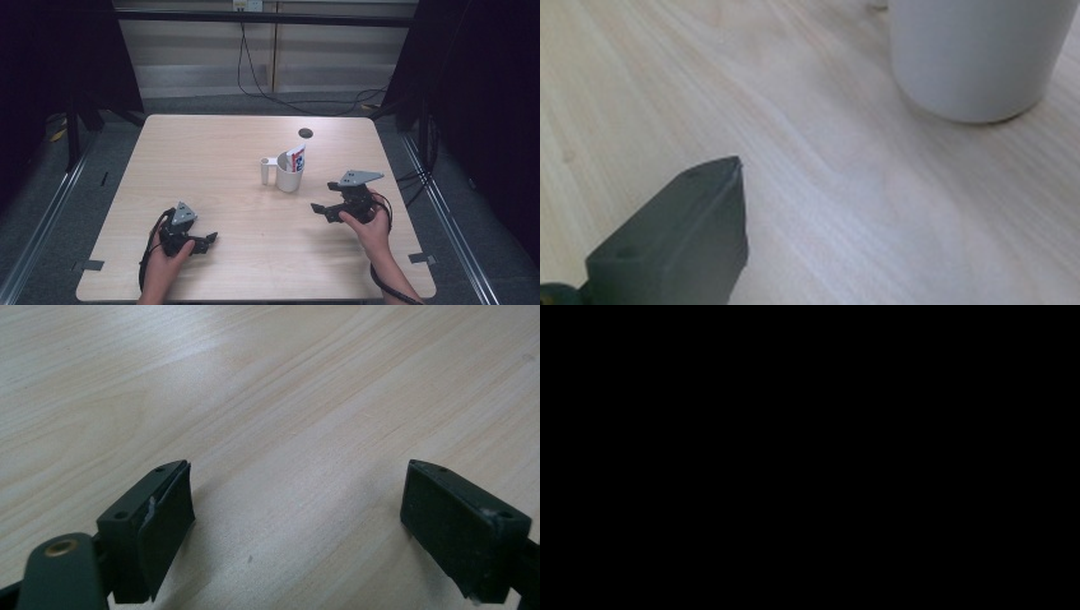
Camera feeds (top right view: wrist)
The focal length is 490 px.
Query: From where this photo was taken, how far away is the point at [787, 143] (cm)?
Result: That's 20.8 cm.
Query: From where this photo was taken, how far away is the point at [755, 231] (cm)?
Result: That's 18.5 cm.
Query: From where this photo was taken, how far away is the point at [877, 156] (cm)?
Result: That's 19.6 cm.
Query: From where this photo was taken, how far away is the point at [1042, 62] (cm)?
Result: That's 17.1 cm.
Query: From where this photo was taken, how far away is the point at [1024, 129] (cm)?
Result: That's 19.3 cm.
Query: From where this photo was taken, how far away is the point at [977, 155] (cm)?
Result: That's 18.9 cm.
